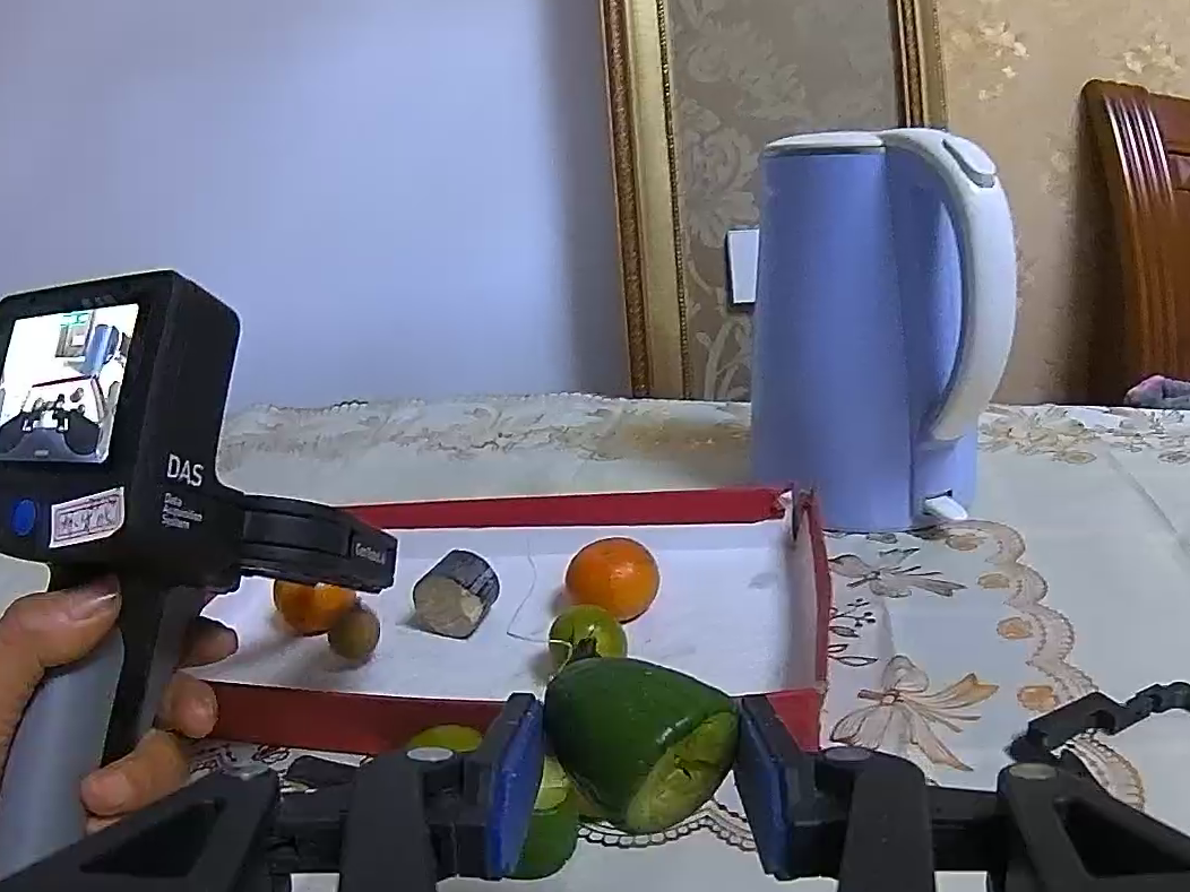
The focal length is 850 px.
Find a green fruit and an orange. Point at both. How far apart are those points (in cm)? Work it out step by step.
Green fruit: pixel (644, 736), depth ≈ 12.8 cm
Orange: pixel (612, 572), depth ≈ 39.9 cm
Difference across the image ≈ 1.5 cm
Depth difference = 39.9 - 12.8 = 27.1 cm
Total distance = √(difference across the image² + depth difference²) = √(1.5² + 27.1²) = 27.1 cm
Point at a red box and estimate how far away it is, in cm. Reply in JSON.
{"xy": [738, 618], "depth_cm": 40.3}
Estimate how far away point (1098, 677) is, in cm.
32.6
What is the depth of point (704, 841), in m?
0.270
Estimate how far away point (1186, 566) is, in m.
0.406
